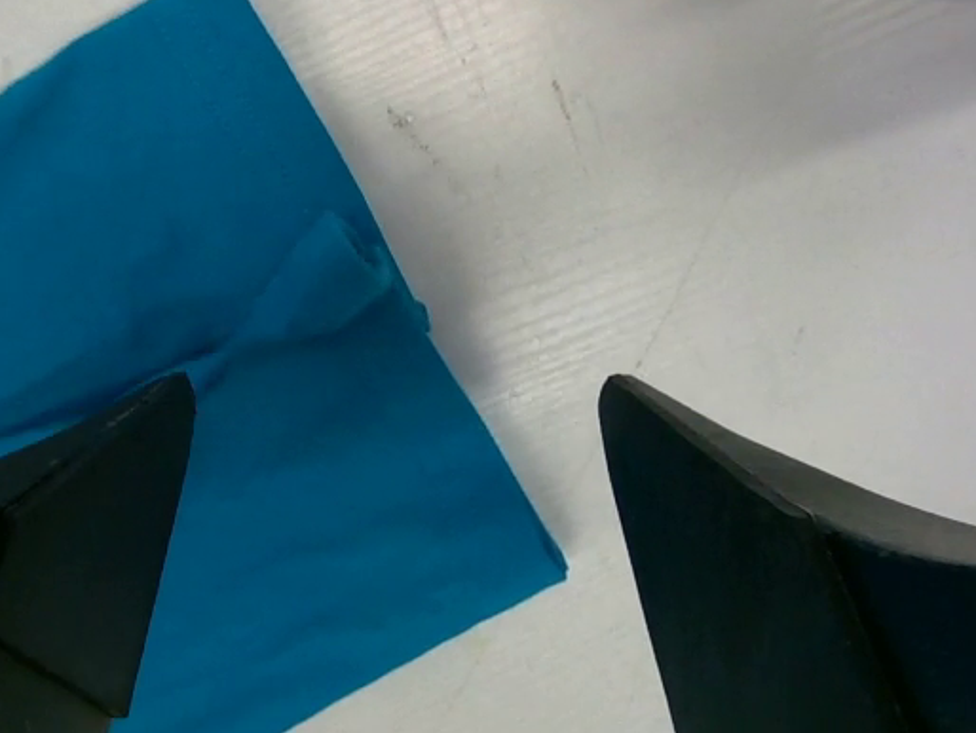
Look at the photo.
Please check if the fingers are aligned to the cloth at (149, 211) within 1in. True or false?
false
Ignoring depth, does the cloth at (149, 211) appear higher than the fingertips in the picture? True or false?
True.
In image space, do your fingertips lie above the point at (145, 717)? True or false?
True.
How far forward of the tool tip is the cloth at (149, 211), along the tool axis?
5.9cm forward.
